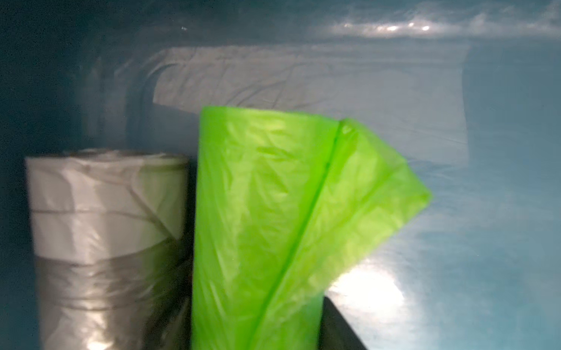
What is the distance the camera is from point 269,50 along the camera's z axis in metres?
0.098

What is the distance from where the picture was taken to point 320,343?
0.086 meters

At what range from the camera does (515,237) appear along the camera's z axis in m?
0.115

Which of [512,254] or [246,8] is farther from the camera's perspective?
[512,254]

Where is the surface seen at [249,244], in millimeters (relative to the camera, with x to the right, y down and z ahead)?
(-8, 17, 66)

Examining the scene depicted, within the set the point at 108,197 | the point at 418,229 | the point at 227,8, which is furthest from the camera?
the point at 418,229

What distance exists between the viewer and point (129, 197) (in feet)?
0.218

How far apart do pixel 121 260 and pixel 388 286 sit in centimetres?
10.3

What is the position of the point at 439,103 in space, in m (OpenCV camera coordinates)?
(0.060, -0.026, 0.105)

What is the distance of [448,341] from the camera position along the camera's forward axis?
0.120 meters

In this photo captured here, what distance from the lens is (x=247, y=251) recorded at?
6.6 centimetres

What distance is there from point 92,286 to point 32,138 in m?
0.052

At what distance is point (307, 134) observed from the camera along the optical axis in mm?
64

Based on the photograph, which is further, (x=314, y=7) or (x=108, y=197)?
(x=314, y=7)

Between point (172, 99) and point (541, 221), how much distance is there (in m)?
0.153

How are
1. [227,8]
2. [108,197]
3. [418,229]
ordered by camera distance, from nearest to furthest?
[108,197] < [227,8] < [418,229]

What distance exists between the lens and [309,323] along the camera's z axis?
0.245ft

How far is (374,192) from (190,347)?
7.1 centimetres

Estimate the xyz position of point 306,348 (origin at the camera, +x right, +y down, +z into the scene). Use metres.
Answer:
(0.007, 0.047, 0.076)

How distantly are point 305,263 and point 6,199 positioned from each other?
92mm

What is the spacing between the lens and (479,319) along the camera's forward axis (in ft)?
0.390

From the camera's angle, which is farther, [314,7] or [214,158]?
[314,7]

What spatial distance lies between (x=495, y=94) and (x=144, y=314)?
0.143 metres
